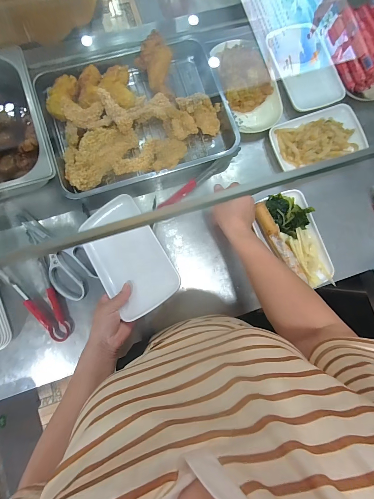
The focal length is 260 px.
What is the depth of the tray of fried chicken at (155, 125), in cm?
55.0
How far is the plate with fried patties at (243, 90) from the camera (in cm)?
59.1
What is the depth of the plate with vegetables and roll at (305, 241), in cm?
54.3
